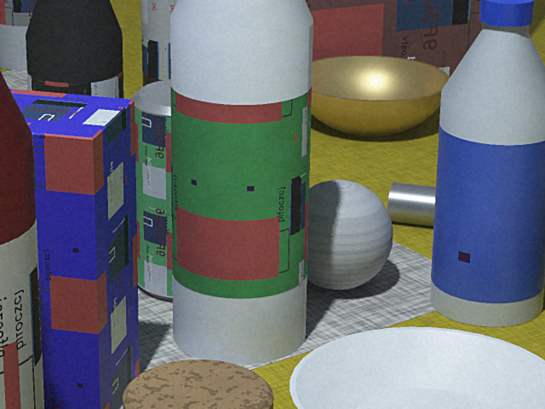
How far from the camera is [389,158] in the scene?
1.194 meters

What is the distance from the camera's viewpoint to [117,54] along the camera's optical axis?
0.983 metres

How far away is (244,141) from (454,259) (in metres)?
0.164

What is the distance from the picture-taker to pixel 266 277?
858 millimetres

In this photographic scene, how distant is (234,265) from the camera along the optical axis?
0.852 m

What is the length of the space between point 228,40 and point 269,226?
0.105 metres

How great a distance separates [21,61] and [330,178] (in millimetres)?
370

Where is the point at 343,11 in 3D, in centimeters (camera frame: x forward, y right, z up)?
(130.3, 5.8, 15.9)

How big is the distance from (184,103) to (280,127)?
52 millimetres

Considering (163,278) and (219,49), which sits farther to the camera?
(163,278)

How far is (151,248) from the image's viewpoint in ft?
3.082

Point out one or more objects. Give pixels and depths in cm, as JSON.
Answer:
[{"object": "bowl", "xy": [376, 86], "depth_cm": 130.4}]

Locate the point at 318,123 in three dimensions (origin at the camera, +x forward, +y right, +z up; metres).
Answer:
(1.267, 0.037, 0.064)

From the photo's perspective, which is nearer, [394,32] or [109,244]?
[109,244]

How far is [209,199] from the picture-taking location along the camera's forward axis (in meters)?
0.842

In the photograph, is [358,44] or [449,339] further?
[358,44]

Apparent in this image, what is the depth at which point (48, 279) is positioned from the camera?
0.773 metres

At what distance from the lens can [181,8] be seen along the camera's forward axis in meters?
0.825
